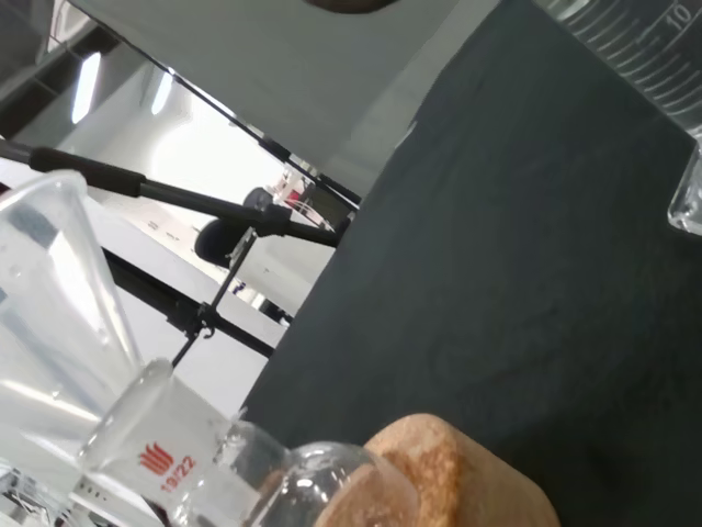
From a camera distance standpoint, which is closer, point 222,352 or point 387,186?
point 387,186

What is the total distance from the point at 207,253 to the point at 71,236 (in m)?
3.008

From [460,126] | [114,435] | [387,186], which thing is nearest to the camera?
[114,435]

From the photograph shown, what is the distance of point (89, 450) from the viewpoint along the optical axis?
0.134 meters

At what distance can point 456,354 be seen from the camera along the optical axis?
10.16 inches

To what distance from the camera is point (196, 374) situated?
2152 millimetres

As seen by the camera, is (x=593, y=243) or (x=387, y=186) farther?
(x=387, y=186)

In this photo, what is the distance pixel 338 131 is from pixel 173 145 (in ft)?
12.368

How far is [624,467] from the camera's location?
0.144 metres

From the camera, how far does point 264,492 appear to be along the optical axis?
14.6 centimetres

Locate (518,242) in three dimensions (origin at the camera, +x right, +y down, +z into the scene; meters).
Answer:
(0.068, -0.009, 0.277)

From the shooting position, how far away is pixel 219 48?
2277 millimetres

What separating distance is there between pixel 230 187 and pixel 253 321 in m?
3.627

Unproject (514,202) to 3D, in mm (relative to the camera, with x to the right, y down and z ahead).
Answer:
(75, -29, 311)

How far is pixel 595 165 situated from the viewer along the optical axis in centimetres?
25.9

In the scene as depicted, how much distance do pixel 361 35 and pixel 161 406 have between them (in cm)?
205.5

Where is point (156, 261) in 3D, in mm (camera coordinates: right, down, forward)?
(-738, -10, 2508)

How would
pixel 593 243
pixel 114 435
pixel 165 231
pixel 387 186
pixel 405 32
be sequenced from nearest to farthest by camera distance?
pixel 114 435, pixel 593 243, pixel 387 186, pixel 405 32, pixel 165 231

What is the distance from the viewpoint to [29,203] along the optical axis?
0.129 metres

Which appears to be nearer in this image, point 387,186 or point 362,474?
point 362,474

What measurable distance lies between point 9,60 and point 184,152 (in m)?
1.465

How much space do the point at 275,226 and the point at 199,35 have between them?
168.9 cm

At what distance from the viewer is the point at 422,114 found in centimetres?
80.1
